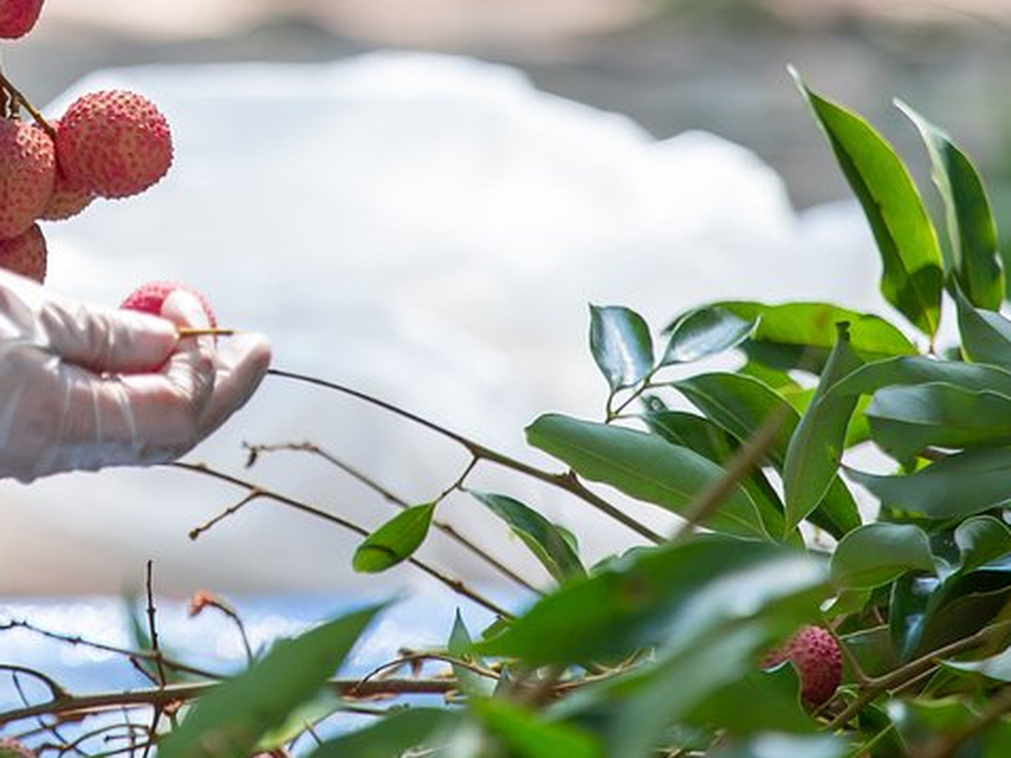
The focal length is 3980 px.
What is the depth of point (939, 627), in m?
1.275
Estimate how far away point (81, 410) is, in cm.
140.2
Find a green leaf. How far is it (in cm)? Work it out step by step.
Location: (659, 601)
Opposite edges: (483, 642), (825, 563)
Size in pixels = sqrt((825 - 483)**2 + (642 - 563)**2) = 351 px
Physical size ~ 8.8 cm
Distance from the camera = focal length * physical size / size in pixels = 3980 * 8.8 / 351 = 99.8 cm
